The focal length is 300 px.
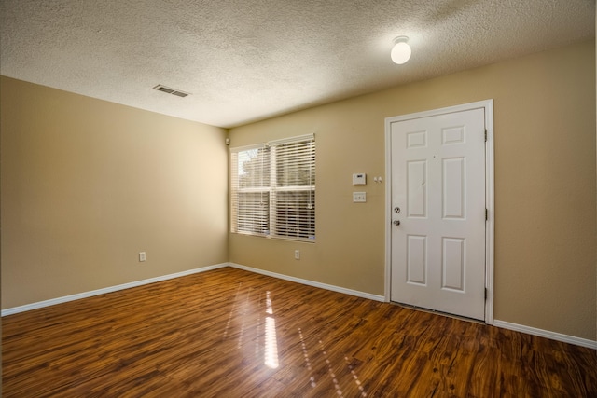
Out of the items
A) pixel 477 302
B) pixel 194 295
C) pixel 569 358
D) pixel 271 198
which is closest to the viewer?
pixel 569 358

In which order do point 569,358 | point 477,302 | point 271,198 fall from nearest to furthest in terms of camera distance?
point 569,358 < point 477,302 < point 271,198

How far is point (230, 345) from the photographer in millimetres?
2562

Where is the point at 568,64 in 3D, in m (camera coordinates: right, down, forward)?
(2.30, -1.14, 2.57)

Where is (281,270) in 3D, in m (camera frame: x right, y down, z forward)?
(-0.26, 1.08, 4.54)

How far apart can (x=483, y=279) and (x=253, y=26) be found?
10.0ft

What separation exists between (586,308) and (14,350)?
15.5 feet

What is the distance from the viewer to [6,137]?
315cm

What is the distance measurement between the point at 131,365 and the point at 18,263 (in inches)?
81.7

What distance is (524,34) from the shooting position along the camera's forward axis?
2.42 m

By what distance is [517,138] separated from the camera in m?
2.78

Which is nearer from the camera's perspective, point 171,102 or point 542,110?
point 542,110

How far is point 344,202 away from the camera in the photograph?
3869 mm

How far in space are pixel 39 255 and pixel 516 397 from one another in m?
4.56

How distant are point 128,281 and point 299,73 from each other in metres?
3.47

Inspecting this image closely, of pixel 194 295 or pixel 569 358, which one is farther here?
pixel 194 295

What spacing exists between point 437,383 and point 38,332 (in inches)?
135

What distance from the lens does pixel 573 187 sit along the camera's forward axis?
8.34ft

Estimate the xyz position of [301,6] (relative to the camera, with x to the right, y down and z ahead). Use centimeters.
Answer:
(2, -135, 212)

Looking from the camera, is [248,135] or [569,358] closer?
[569,358]

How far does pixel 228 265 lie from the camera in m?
5.32

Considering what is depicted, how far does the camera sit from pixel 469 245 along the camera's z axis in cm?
300

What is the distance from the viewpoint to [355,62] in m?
2.88
